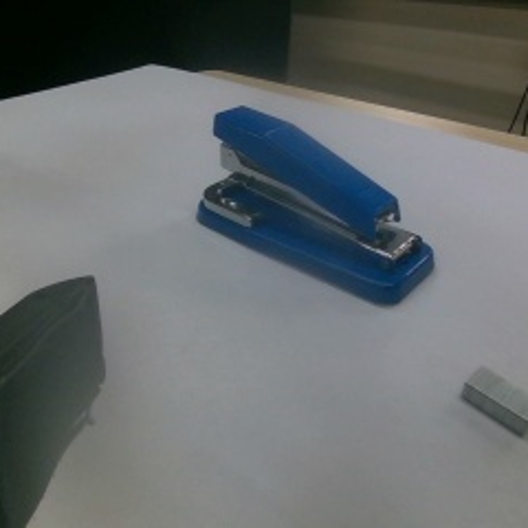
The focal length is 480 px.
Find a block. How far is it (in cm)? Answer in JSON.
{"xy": [502, 399], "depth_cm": 16.7}
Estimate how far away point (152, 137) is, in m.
0.400
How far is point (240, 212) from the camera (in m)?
0.260
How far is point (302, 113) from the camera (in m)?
0.447
